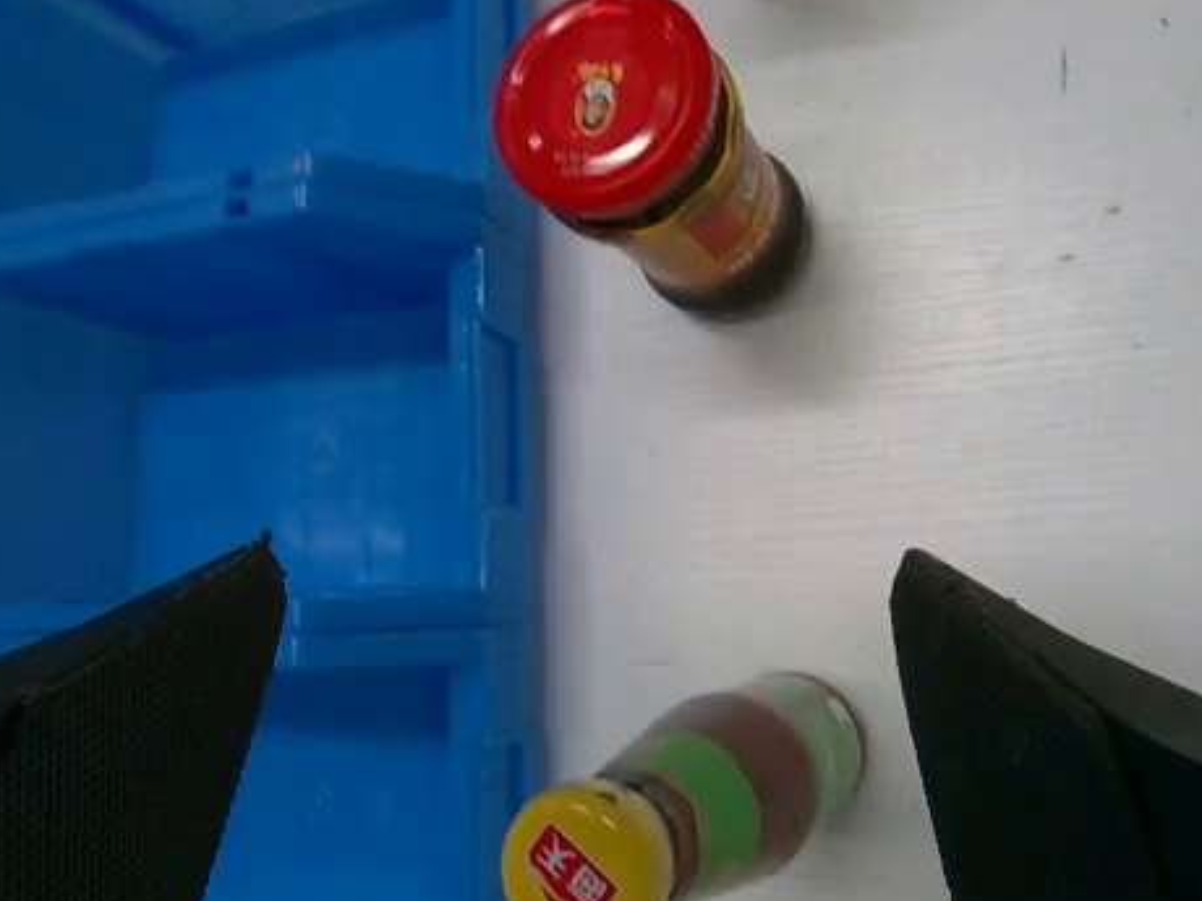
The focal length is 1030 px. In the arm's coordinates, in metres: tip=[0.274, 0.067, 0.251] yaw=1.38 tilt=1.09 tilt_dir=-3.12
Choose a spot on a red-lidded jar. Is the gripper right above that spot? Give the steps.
Red-lidded jar: at (617, 110)
Going straight down, the gripper lands at: (865, 593)
Gap right in the image ≈ -0.039 m
Gap up in the image ≈ 0.128 m
Image right, in the arm's axes = (cos(yaw), sin(yaw)) = (cos(1.38), sin(1.38)) = (0.190, 0.982)
Image up, in the arm's axes = (-sin(yaw), cos(yaw)) = (-0.982, 0.190)
Move = gap right × image right + gap up × image up = -0.039 × (0.190, 0.982) + 0.128 × (-0.982, 0.190) = (-0.133, -0.014) m
New position = tip + move = (0.274, 0.067) + (-0.133, -0.014) = (0.141, 0.053) m
Distance to move = √((-0.133)² + (-0.014)²) = 0.134 m
Lined up (within 0.02 m)? 0.134 ≥ 0.02, so no
